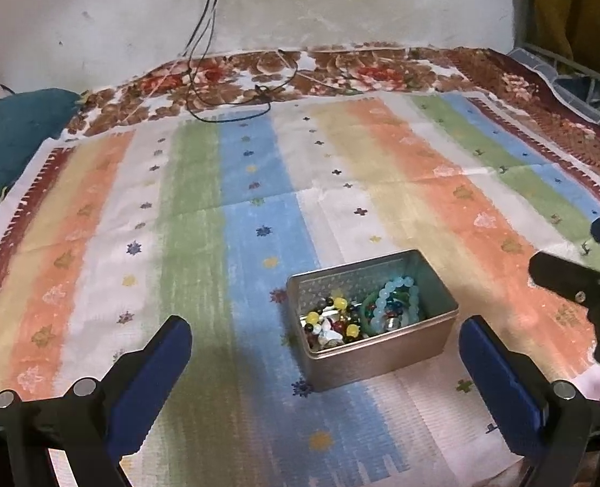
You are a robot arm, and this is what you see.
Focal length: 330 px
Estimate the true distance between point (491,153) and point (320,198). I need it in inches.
16.4 inches
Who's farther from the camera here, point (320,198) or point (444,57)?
Point (444,57)
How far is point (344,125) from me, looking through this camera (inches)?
27.4 inches
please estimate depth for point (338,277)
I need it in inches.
12.9 inches
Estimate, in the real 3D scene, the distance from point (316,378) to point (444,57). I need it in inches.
46.3 inches
